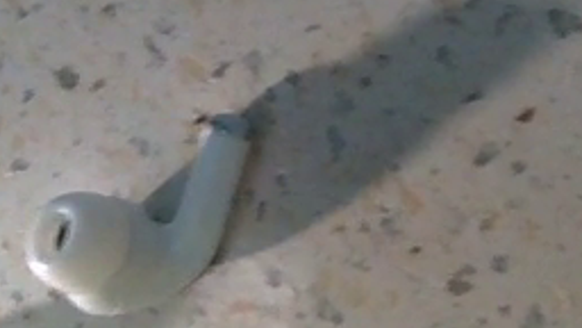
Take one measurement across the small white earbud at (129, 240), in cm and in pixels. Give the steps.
Real span: about 2.6 cm
Endpoints: (47, 282), (238, 186)
Span in the image = sqrt((238 - 47)^2 + (282 - 186)^2) = 214 px
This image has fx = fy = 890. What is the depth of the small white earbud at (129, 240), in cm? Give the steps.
Distance from the camera = focal length * real span / span in the image = 890 * 2.6 / 214 = 10.8 cm
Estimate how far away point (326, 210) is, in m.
0.116
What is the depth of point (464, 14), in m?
0.107
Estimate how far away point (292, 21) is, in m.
0.115
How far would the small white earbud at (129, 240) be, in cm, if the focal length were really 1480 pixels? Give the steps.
Distance from the camera = focal length * real span / span in the image = 1480 * 2.6 / 214 = 18.0 cm
